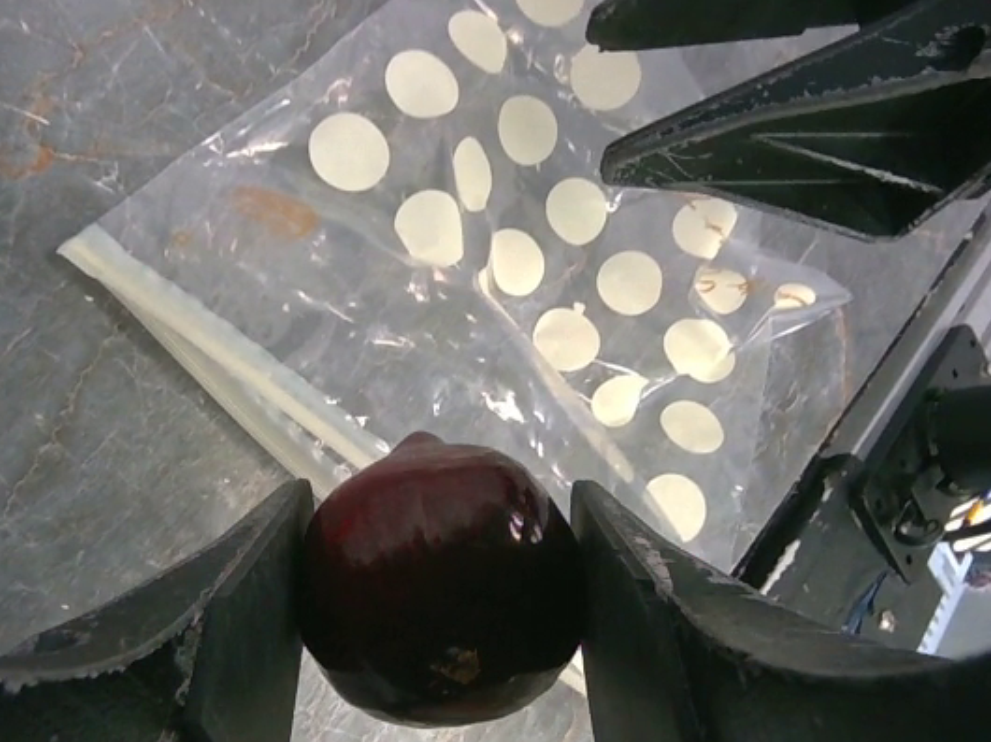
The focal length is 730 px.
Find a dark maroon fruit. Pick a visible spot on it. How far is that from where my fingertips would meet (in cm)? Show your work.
Where the fingertips would meet: at (441, 493), depth ≈ 14.9 cm
Dark maroon fruit: at (438, 576), depth ≈ 11.6 cm
Ahead = object depth − fingertip depth = 11.6 − 14.9 = -3.3 cm
Right of the fingertips ≈ 0.0 cm
Down from the fingertips ≈ 0.9 cm
Straight-line distance = √(ahead² + right² + down²) = √((-3.3)² + 0.0² + 0.9²) = 3.4 cm
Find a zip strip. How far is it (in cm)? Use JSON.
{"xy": [219, 371], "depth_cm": 23.9}
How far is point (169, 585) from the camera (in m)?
0.092
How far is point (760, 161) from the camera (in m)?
0.182
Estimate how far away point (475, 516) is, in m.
0.119
